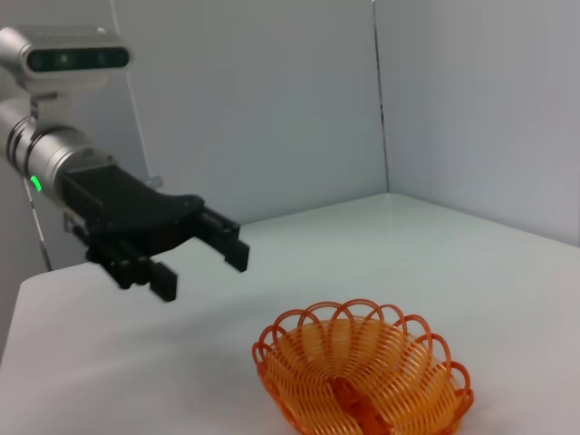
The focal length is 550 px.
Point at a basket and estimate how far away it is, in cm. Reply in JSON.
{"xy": [362, 376], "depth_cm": 38.6}
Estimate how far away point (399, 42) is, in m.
0.824
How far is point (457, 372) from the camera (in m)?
0.391
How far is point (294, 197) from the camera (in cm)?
88.0
